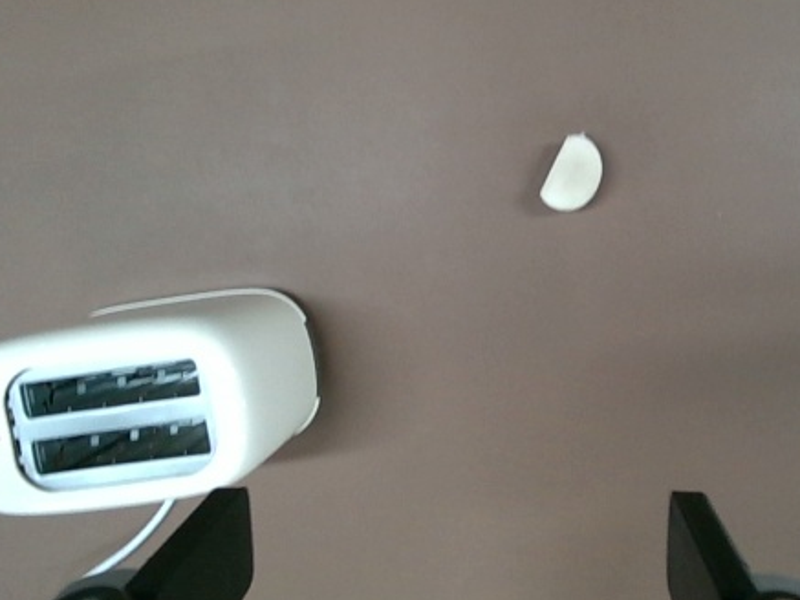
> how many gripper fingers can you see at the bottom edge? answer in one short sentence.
there are two gripper fingers.
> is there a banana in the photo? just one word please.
no
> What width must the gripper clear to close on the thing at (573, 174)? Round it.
The physical width of the thing at (573, 174) comes out to 4 centimetres.
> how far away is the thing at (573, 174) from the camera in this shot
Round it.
Relative to the camera, the thing at (573, 174) sits at a depth of 59 centimetres.
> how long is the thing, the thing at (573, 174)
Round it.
The real-world length of the thing at (573, 174) comes to approximately 6 centimetres.
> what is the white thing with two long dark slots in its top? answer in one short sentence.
it's a toaster.
